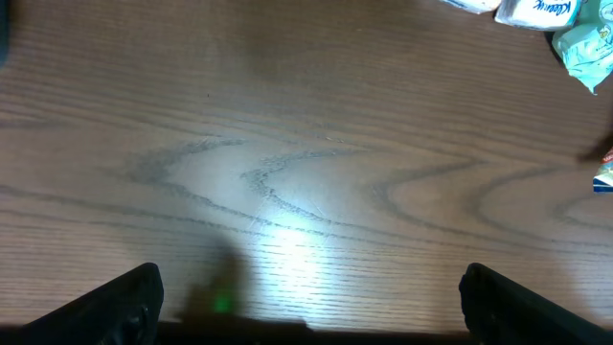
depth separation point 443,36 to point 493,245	63 millimetres
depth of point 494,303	74 millimetres
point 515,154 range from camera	293 millimetres
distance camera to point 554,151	296 millimetres
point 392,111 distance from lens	272 millimetres
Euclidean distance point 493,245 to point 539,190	71 millimetres
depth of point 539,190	307 millimetres
